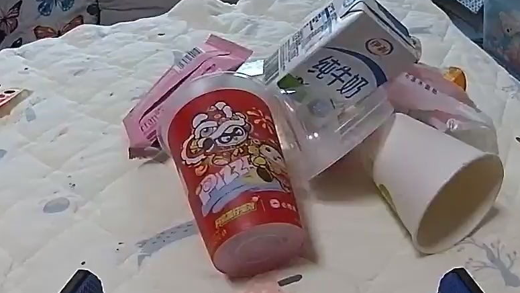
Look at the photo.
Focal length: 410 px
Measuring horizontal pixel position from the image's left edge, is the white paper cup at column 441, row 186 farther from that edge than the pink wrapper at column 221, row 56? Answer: yes
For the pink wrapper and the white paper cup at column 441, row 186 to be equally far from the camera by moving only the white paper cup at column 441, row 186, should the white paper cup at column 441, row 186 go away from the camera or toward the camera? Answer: away from the camera
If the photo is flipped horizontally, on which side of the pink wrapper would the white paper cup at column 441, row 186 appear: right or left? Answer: left
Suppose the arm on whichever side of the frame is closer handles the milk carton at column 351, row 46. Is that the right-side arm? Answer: yes
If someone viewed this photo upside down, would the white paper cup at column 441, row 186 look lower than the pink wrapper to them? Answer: no
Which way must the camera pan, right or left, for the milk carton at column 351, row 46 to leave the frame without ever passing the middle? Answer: left
